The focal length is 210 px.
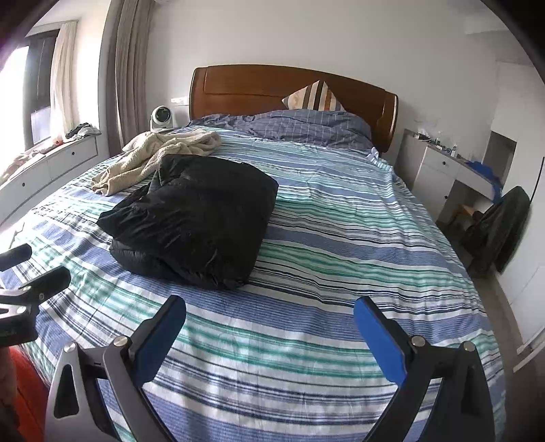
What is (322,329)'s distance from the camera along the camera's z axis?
0.927 feet

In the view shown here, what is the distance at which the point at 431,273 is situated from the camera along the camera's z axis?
384 millimetres

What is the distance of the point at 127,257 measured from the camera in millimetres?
287

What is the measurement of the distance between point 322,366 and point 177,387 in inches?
7.50

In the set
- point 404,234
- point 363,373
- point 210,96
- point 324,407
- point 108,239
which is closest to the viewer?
point 324,407

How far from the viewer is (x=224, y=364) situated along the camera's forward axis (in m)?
0.224

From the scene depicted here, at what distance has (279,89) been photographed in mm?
1359

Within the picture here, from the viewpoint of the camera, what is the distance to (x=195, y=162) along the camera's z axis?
0.381 meters

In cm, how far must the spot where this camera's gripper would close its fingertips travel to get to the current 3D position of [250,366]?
16.8

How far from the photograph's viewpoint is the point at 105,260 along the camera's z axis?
0.315 meters

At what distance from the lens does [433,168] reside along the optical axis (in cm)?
120.8

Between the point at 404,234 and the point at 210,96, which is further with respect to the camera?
the point at 210,96

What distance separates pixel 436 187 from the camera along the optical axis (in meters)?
1.282

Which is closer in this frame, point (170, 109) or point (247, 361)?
point (247, 361)

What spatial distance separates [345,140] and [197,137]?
933 mm

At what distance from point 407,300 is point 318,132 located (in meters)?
1.208

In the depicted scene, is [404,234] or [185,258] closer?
[185,258]

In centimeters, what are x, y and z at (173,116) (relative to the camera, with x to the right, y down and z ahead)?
(-96.7, -118.0, 170.1)

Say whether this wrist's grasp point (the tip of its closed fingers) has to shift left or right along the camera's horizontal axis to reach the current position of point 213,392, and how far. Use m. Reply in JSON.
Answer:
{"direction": "left", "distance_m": 0.068}

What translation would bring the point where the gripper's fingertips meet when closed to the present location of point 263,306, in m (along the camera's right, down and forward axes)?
(-0.010, 0.076, 0.178)

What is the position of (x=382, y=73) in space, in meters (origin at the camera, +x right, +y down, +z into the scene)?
(0.957, -1.357, 1.167)

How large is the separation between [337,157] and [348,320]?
37.99 inches

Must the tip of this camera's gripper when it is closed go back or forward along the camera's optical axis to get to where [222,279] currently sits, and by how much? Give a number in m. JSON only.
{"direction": "forward", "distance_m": 0.161}

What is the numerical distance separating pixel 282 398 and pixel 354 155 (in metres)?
1.233

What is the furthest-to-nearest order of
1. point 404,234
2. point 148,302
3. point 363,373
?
point 404,234
point 148,302
point 363,373

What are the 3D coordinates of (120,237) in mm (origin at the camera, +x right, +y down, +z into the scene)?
(-223, 7, 256)

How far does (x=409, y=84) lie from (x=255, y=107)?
141.1cm
